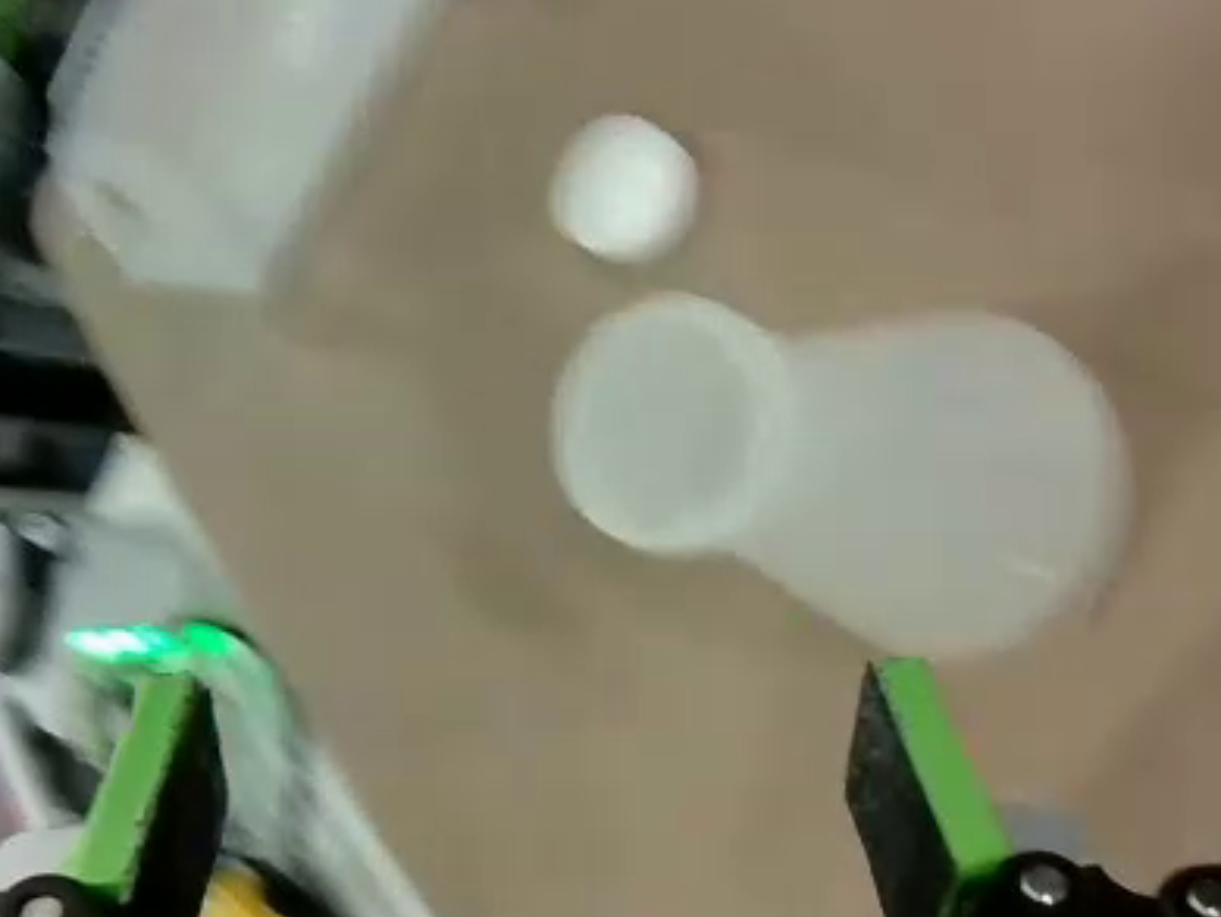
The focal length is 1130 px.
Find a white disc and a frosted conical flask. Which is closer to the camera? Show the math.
White disc: pixel (624, 186), depth ~ 42.9 cm
Frosted conical flask: pixel (843, 464), depth ~ 20.5 cm
Depths: 20.5 < 42.9
Answer: frosted conical flask
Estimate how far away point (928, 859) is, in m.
0.103
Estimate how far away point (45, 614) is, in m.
0.762
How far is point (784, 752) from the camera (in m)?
0.355
